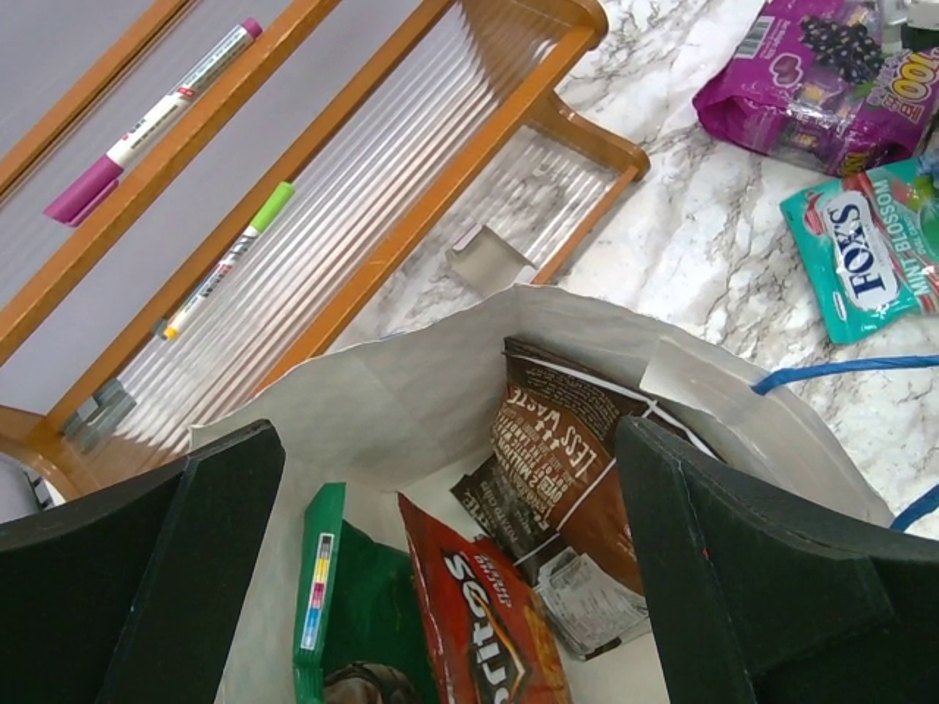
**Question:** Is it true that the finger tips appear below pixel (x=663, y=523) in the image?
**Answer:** No.

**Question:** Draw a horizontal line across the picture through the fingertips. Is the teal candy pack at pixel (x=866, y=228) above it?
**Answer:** Yes.

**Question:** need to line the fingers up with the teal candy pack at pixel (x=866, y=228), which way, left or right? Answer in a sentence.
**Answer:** The teal candy pack at pixel (x=866, y=228) lies to the gripper's right.

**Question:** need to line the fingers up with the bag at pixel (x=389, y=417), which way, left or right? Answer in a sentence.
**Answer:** The bag at pixel (x=389, y=417) lies to the gripper's left.

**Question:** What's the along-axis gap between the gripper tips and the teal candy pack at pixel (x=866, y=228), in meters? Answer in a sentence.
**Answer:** Along the tool axis, the teal candy pack at pixel (x=866, y=228) sits beyond the tool tip by 0.279 meters.

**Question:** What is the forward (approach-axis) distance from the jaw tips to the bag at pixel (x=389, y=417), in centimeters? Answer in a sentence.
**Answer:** Counting only the direction the gripper points, the bag at pixel (x=389, y=417) is ahead of the jaw tips by 10.1 centimeters.

